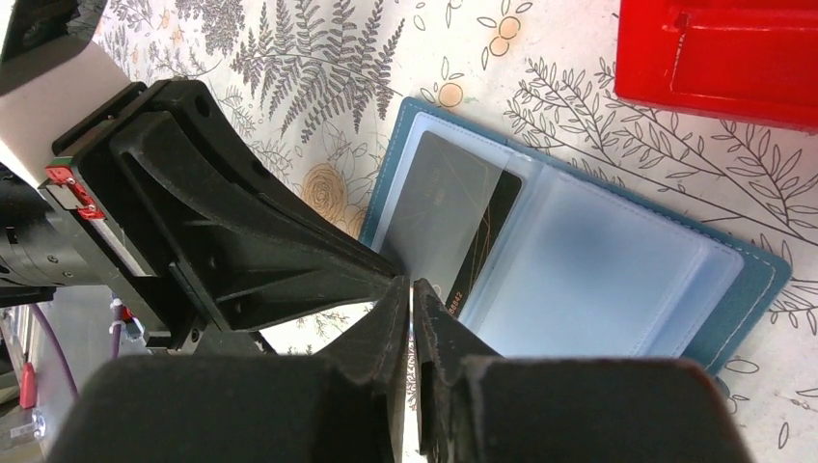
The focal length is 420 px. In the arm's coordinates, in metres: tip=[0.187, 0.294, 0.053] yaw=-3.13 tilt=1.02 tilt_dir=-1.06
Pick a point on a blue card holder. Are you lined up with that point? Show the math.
Blue card holder: at (614, 280)
Going straight down, the gripper lands at: (464, 277)
Gap right in the picture ≈ 0.059 m
Gap up in the picture ≈ 0.003 m
Picture right, in the arm's axes = (cos(yaw), sin(yaw)) = (cos(-3.13), sin(-3.13)) = (-1.000, -0.012)
Picture up, in the arm's axes = (-sin(yaw), cos(yaw)) = (0.012, -1.000)
Move = gap right × picture right + gap up × picture up = 0.059 × (-1.000, -0.012) + 0.003 × (0.012, -1.000) = (-0.059, -0.004) m
New position = tip + move = (0.187, 0.294) + (-0.059, -0.004) = (0.128, 0.290) m
Distance to move = √((-0.059)² + (-0.004)²) = 0.059 m
Lined up (within 0.02 m)? 0.059 ≥ 0.02, so no
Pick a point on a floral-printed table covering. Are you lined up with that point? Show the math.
Floral-printed table covering: at (308, 65)
Going straight down, the gripper lands at: (464, 277)
Gap right in the picture ≈ -0.111 m
Gap up in the picture ≈ 0.118 m
Picture right, in the arm's axes = (cos(yaw), sin(yaw)) = (cos(-3.13), sin(-3.13)) = (-1.000, -0.012)
Picture up, in the arm's axes = (-sin(yaw), cos(yaw)) = (0.012, -1.000)
Move = gap right × picture right + gap up × picture up = -0.111 × (-1.000, -0.012) + 0.118 × (0.012, -1.000) = (0.112, -0.117) m
New position = tip + move = (0.187, 0.294) + (0.112, -0.117) = (0.299, 0.177) m
Distance to move = √(0.112² + (-0.117)²) = 0.162 m
Lined up (within 0.02 m)? 0.162 ≥ 0.02, so no
